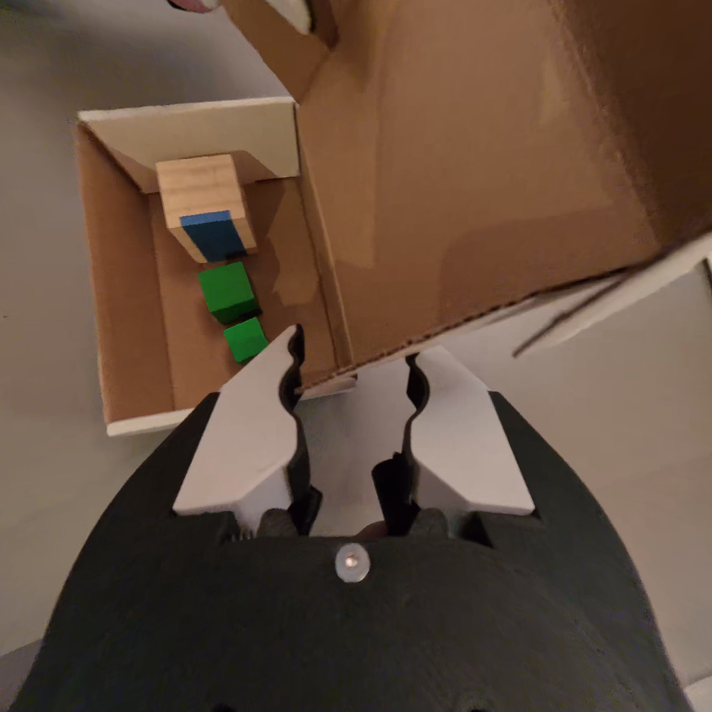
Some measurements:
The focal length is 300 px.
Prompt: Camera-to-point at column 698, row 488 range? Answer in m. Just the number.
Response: 0.202

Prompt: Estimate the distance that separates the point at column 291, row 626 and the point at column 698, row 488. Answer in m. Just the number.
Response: 0.292

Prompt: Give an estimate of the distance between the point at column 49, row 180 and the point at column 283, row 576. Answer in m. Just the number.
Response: 0.274

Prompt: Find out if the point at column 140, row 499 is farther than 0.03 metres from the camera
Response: yes

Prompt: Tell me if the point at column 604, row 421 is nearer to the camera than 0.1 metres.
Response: no

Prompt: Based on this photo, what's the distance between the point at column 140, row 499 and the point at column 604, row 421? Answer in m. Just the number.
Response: 0.256

